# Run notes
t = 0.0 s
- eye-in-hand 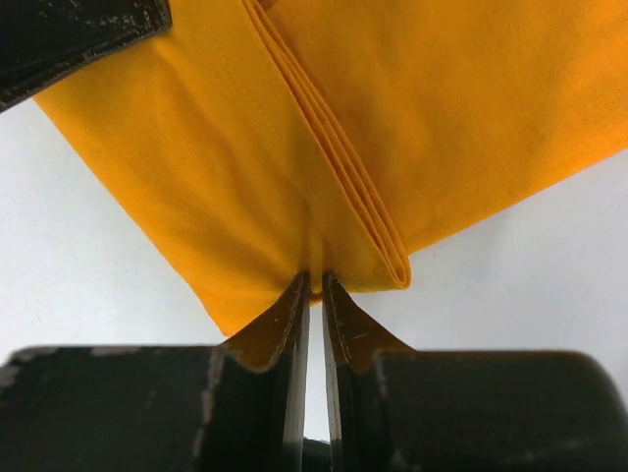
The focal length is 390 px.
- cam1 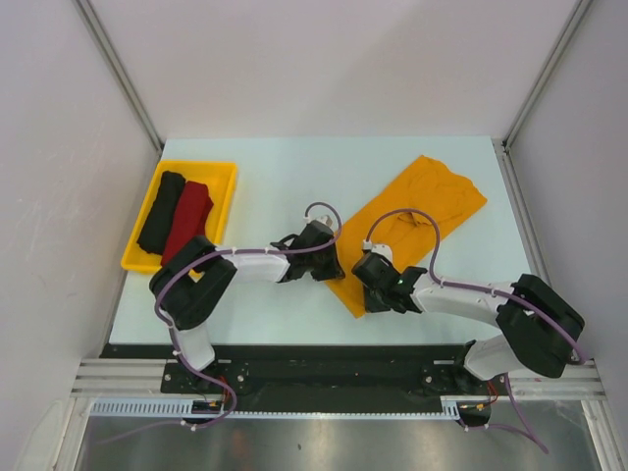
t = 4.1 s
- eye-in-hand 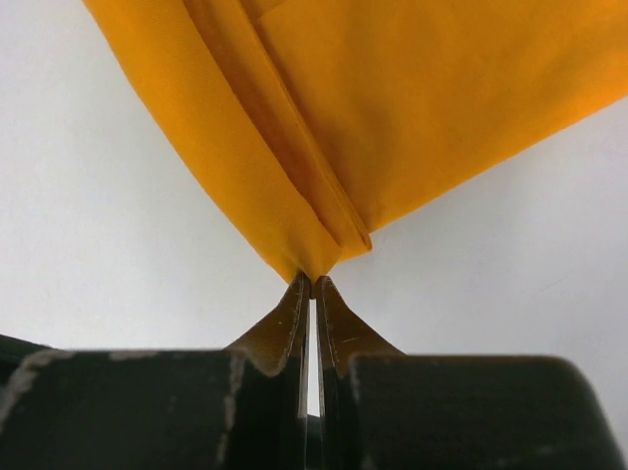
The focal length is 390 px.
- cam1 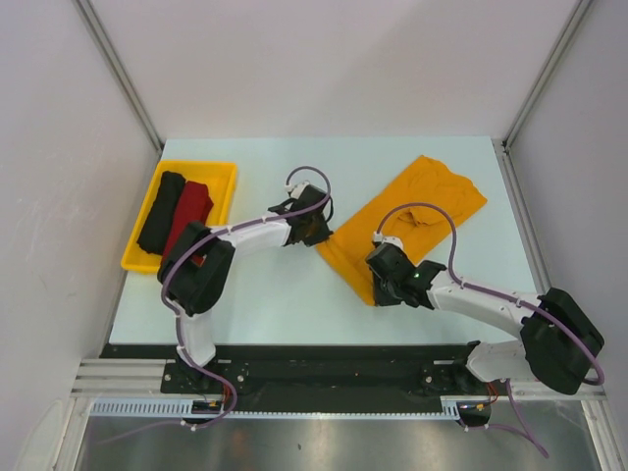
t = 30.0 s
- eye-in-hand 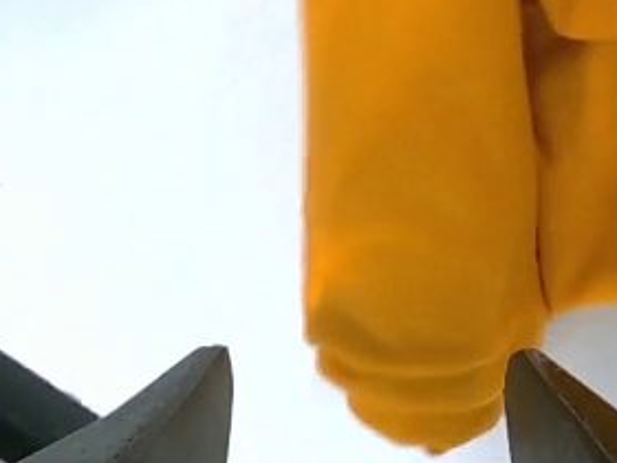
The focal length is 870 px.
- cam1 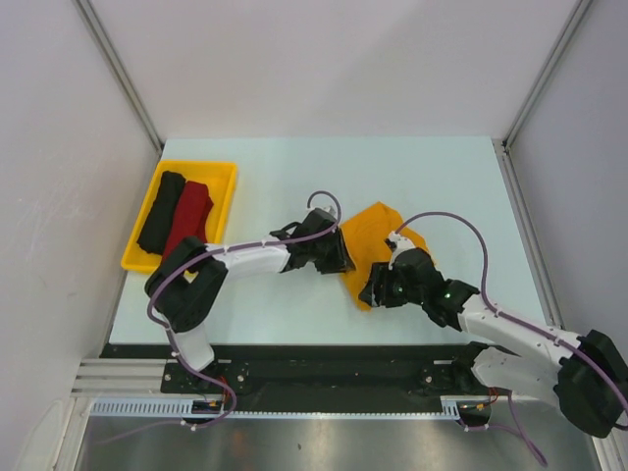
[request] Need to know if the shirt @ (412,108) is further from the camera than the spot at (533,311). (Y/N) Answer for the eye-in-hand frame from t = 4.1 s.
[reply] N.
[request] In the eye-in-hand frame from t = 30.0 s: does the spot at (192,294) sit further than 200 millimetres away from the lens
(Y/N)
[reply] Y.
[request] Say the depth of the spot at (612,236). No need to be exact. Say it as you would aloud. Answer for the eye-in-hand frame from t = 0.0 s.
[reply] One hundred thirty-two millimetres.
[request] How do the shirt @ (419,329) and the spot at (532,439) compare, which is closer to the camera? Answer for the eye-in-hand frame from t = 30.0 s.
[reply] The spot at (532,439).
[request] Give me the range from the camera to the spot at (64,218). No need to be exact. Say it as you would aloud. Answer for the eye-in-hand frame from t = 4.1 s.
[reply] One hundred ninety-six millimetres.
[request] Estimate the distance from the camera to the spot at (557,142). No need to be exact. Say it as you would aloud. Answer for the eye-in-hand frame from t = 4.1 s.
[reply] One hundred forty-five millimetres.
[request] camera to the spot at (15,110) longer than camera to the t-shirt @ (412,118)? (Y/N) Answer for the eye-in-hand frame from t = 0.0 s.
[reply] Y.
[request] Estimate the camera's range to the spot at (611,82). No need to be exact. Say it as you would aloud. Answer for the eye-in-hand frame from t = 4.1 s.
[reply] One hundred twenty-five millimetres.
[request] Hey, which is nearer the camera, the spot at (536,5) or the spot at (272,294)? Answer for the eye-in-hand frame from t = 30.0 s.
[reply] The spot at (536,5).
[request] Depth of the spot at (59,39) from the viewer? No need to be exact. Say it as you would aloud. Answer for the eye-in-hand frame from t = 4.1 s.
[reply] One hundred sixty-two millimetres.
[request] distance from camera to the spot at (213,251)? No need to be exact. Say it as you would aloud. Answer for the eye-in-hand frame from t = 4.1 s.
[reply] One hundred eighty-eight millimetres.
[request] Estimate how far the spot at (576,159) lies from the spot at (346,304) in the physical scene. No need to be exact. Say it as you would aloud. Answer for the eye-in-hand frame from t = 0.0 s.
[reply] Eighty-one millimetres.
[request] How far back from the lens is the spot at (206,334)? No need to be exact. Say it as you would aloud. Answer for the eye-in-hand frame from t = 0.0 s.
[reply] One hundred seventy-four millimetres.
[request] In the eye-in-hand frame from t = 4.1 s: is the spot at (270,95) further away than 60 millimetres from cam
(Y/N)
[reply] Y.
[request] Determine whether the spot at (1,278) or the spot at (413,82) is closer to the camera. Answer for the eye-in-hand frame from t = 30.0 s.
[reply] The spot at (413,82).
